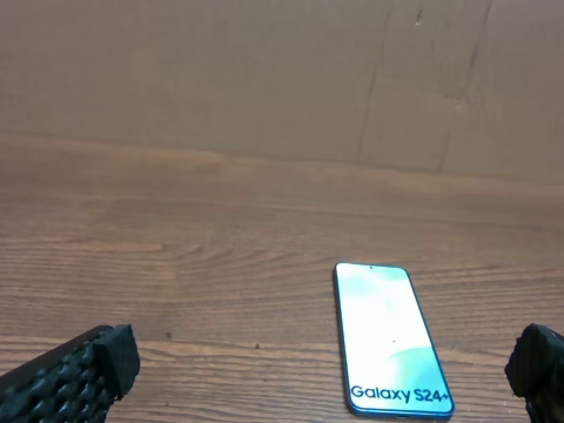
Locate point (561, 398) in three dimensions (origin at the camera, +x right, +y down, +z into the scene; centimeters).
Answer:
(5.6, 3.8, 7.2)

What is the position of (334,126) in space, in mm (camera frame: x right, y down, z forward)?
(84, -135, 600)

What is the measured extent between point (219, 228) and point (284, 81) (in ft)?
0.865

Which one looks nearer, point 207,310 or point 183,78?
point 207,310

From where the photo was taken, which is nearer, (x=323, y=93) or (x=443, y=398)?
(x=443, y=398)

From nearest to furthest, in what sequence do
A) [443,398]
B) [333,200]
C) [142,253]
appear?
[443,398]
[142,253]
[333,200]

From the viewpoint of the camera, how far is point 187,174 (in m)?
0.538

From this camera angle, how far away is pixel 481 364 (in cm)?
29.5

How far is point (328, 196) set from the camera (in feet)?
1.703

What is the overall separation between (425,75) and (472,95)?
8.5 centimetres

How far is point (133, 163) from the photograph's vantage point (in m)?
0.547

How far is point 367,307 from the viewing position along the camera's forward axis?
0.332 m

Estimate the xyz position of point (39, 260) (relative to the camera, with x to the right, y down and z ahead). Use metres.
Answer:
(-0.219, 0.044, 0.360)

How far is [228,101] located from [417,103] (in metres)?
0.292

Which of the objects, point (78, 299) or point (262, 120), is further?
point (262, 120)

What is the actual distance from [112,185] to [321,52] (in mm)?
338

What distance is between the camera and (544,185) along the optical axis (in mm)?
633

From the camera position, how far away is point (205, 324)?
1.019 ft

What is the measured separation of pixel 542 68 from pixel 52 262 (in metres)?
0.691

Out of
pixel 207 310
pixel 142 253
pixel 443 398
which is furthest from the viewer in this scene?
pixel 142 253

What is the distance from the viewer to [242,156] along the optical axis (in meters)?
0.605

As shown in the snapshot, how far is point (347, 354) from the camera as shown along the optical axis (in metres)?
0.288

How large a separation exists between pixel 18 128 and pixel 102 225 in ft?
1.037
